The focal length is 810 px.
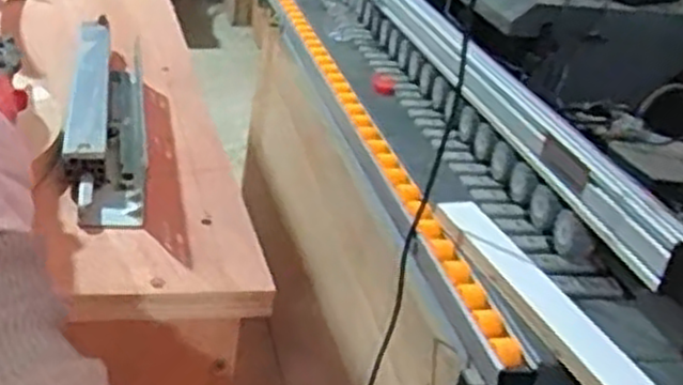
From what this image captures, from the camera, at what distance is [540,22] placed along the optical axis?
1.201 meters

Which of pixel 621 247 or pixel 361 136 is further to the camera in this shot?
pixel 361 136

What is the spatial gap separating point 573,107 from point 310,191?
66.9 centimetres

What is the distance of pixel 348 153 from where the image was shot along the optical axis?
1.394 metres

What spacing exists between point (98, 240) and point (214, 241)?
0.074m

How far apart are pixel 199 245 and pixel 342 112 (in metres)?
0.853

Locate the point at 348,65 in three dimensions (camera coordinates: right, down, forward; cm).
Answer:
(1.4, -25.7, 163.9)

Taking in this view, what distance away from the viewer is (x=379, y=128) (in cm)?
127.7

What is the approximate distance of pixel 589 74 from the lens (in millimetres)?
1356

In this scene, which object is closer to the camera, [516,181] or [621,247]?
[621,247]

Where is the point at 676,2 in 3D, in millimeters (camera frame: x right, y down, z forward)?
(504, -288, 1275)

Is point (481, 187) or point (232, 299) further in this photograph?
point (481, 187)

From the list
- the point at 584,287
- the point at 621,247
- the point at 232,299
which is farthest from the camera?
the point at 584,287

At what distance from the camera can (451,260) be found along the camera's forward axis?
3.066ft

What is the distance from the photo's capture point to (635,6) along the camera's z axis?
1.272 m

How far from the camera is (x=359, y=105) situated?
1310 millimetres

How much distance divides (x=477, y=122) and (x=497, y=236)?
0.796ft

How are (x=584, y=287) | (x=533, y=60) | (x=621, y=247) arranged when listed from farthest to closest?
(x=533, y=60) > (x=584, y=287) > (x=621, y=247)

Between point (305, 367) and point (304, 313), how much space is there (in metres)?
0.107

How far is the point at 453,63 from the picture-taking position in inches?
49.20

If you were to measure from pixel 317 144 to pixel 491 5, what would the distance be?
0.506m

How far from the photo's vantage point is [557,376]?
0.820 m

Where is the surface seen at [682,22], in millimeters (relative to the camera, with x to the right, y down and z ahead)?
(514, -258, 1280)
